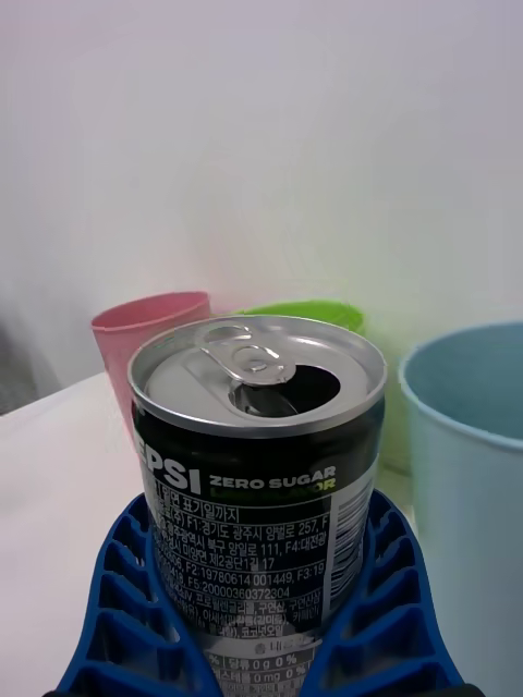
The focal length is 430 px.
So how far away from us is the spot at [224, 271] in this picture (mm)? Tell me briefly.

Maybe 602 mm.

Which sits further from the lens, the spot at [302, 161] or the light blue bin located at [469, 468]? Tell me briefly.

the spot at [302, 161]

What depth does the camera see the spot at [132, 341] at (mm)? Tell me briefly.

The camera is 504 mm from the spot at [132, 341].

Of the spot at [63, 371] and the spot at [19, 394], which sits deeper in the scene? Tell me briefly.

The spot at [19, 394] is further.

What's the camera depth reading for the spot at [279, 120] (mm)? Tell me briefly.

Depth: 450 mm.

